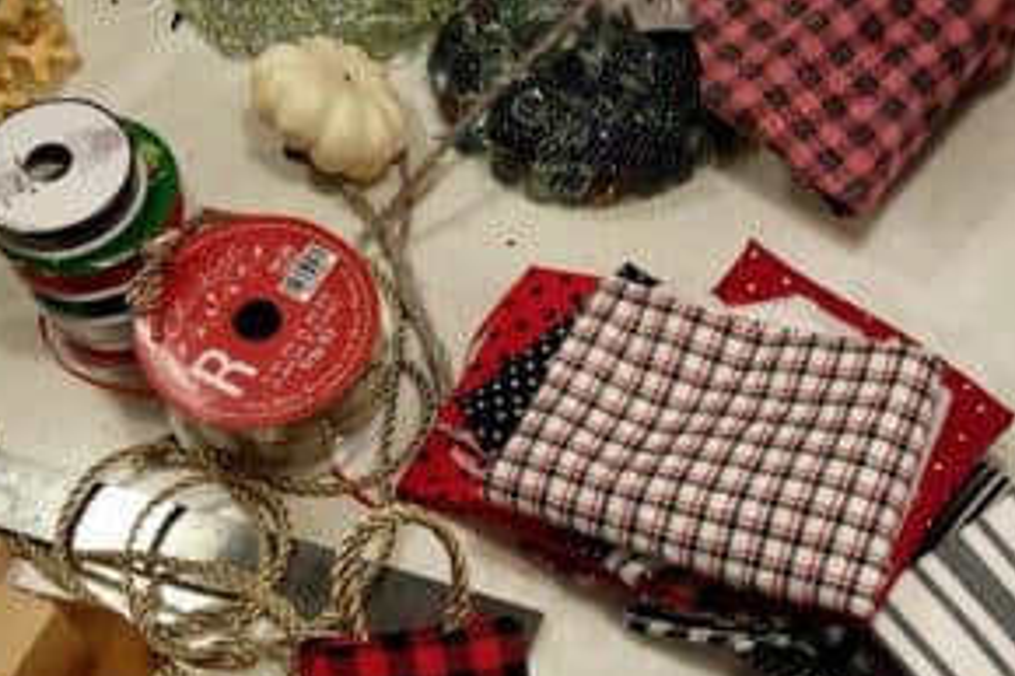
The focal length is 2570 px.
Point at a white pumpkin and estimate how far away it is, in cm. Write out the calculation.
Position in the image: (330, 106)
Endpoints: (260, 54), (397, 155)
Apparent size = sqrt((397 - 260)**2 + (155 - 54)**2) = 170 px
Real size ~ 7.9 cm
Depth = focal length * real size / apparent size = 2570 * 7.9 / 170 = 119.4 cm
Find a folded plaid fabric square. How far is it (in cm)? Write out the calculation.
Position in the image: (729, 446)
Endpoints: (530, 411), (918, 481)
Apparent size = sqrt((918 - 530)**2 + (481 - 411)**2) = 394 px
Real size ~ 16.8 cm
Depth = focal length * real size / apparent size = 2570 * 16.8 / 394 = 109.6 cm
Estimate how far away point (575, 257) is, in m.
1.216
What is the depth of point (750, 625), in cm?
110.1
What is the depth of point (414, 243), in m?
1.220
